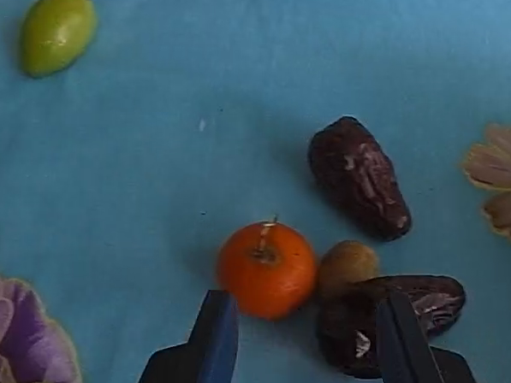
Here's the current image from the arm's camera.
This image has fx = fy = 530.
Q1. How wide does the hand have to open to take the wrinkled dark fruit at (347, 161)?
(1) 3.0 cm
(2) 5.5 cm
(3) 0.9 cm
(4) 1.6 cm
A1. 1

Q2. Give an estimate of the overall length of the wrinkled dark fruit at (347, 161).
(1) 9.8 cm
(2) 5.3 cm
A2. 2

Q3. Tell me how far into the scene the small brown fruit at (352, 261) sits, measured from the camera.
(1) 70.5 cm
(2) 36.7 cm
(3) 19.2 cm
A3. 3

